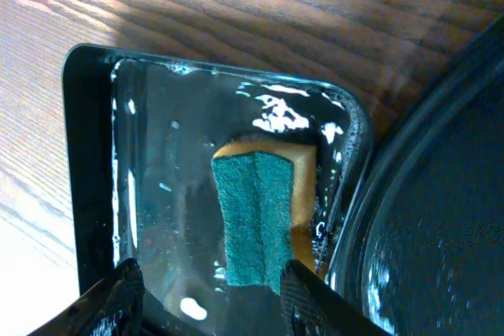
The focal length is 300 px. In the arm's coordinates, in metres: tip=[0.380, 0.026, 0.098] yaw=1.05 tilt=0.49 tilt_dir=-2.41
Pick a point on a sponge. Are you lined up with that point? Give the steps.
Sponge: at (263, 169)
Where the gripper would land: (274, 194)
Gap right in the image ≈ -0.007 m
Gap up in the image ≈ 0.012 m
Image right, in the arm's axes = (cos(yaw), sin(yaw)) = (cos(1.05), sin(1.05)) = (0.498, 0.867)
Image up, in the arm's axes = (-sin(yaw), cos(yaw)) = (-0.867, 0.498)
Move = gap right × image right + gap up × image up = -0.007 × (0.498, 0.867) + 0.012 × (-0.867, 0.498) = (-0.014, 0.000) m
Target = tip + move = (0.380, 0.026) + (-0.014, 0.000) = (0.366, 0.026) m
Length of the move = √((-0.014)² + 0.000²) = 0.014 m
Lined up (within 0.02 m)? 0.014 < 0.02, so yes
